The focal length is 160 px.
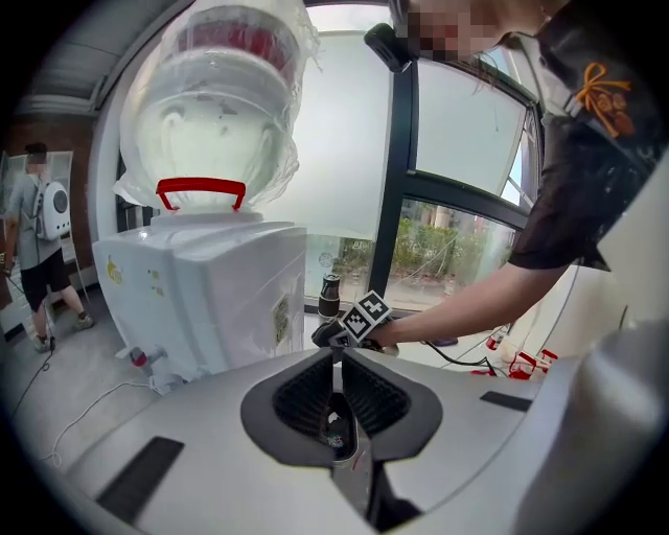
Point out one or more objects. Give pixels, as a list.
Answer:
- person (41,243)

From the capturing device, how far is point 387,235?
0.60 metres

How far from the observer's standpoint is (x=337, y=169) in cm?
60.8

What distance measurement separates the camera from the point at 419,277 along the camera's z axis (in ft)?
2.52

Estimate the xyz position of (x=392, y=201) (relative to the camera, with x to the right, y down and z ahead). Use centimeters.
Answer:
(21.5, -26.3, 56.2)

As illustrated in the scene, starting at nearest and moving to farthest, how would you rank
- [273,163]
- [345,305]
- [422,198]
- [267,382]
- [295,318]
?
[267,382] < [273,163] < [295,318] < [422,198] < [345,305]

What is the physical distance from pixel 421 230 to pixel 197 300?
80.8cm

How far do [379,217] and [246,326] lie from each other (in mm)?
583

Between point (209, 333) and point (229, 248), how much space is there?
0.06 metres

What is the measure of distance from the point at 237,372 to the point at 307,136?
82.0cm

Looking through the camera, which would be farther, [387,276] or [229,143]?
[387,276]

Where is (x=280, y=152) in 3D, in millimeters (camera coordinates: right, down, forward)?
(-86, -182, 204)

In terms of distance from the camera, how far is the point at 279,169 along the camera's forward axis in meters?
0.23

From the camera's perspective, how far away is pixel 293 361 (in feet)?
0.28

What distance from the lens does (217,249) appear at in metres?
0.10

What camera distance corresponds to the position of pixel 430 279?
30.24 inches

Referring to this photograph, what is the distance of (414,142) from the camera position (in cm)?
49.3

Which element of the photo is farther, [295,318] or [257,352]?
[295,318]
